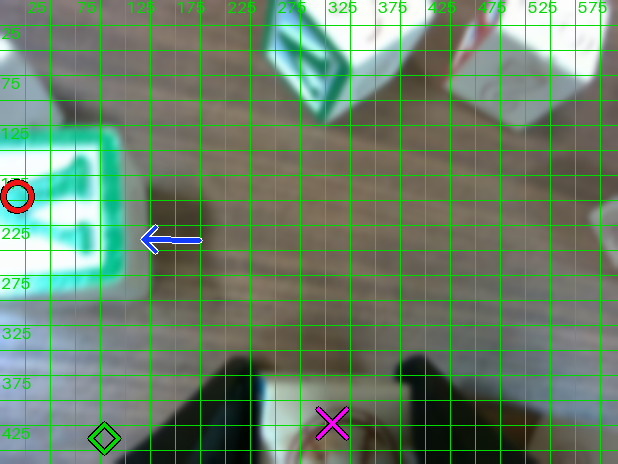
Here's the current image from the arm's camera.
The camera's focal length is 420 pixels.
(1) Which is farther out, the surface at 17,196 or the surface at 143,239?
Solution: the surface at 143,239
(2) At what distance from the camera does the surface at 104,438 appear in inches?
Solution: 3.7 inches
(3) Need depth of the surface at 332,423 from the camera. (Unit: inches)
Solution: 3.0 inches
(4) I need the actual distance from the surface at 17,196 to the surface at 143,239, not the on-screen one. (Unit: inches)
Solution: 1.0 inches
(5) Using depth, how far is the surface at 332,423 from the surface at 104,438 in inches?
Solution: 2.1 inches
